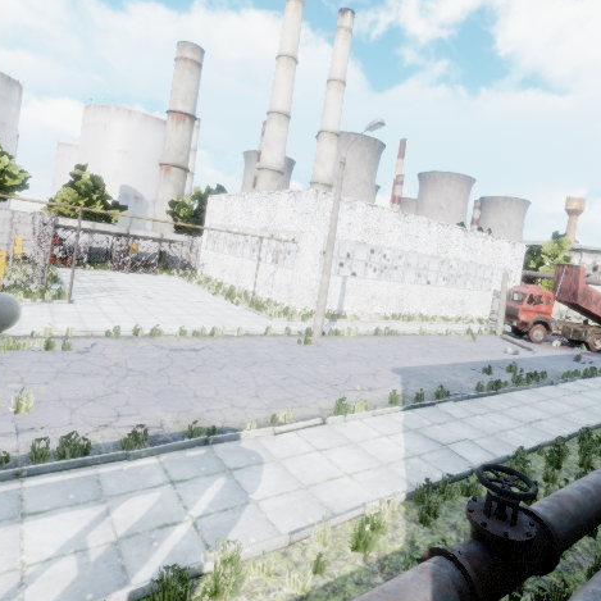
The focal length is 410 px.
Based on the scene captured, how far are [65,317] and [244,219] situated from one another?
58.4ft

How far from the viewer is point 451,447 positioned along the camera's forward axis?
9724mm

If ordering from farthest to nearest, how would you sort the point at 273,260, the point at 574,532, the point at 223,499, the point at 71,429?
the point at 273,260, the point at 71,429, the point at 223,499, the point at 574,532

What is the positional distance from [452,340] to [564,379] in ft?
24.5

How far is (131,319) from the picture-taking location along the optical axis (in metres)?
18.7

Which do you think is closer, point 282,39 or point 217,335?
point 217,335

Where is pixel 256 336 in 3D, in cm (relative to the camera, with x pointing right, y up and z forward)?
(-185, -151, 1880)

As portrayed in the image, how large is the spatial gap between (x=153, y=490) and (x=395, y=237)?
25409 mm

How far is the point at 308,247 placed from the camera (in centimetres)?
2556

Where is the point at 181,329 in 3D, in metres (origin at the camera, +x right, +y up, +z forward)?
(-4.67, -1.08, 17.09)

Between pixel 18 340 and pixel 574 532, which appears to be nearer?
pixel 574 532

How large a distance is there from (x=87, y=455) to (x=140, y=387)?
137 inches

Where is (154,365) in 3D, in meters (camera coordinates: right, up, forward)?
(-4.35, -1.90, 13.13)

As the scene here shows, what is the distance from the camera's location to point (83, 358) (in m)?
13.0

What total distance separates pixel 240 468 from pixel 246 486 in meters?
0.57

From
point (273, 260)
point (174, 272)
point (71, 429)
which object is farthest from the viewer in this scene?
point (174, 272)

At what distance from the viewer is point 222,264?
119 feet

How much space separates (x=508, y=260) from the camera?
125 feet

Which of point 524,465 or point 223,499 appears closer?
point 223,499

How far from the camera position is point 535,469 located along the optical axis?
8465mm

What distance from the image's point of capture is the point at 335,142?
4741cm

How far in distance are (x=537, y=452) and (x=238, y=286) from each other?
85.5 feet

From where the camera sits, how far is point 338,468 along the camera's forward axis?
8.39 metres
